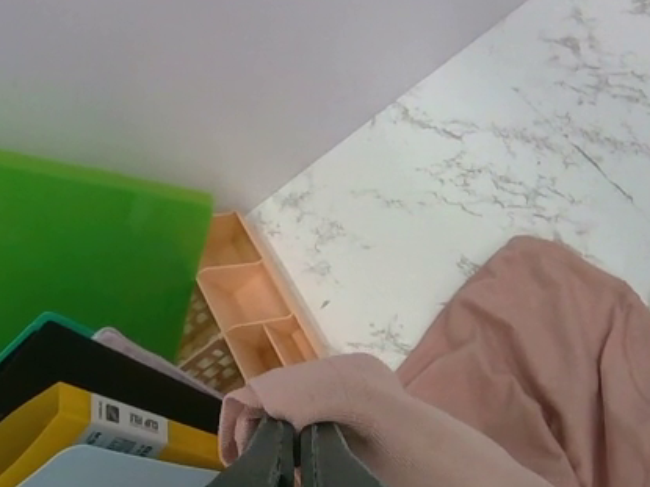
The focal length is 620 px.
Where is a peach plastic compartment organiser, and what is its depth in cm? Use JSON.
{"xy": [251, 329], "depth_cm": 61.3}
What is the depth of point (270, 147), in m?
0.686
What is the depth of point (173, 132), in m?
0.614
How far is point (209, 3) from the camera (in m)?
0.528
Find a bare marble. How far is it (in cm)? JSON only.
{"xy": [619, 122], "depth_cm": 58.6}
